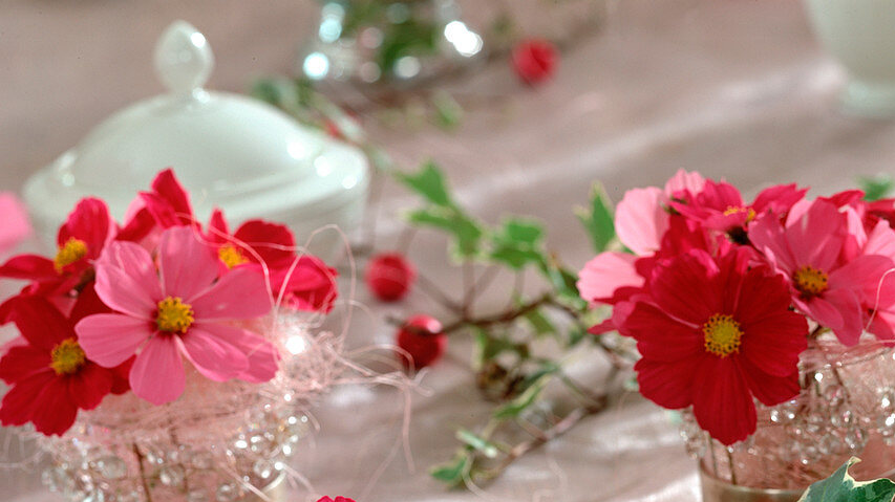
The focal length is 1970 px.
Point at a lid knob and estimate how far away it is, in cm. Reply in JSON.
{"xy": [183, 58], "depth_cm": 74.0}
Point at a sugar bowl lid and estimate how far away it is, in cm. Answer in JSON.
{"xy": [205, 152], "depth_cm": 75.3}
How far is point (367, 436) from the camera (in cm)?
74.4
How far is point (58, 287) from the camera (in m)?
0.573
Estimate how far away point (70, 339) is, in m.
0.569
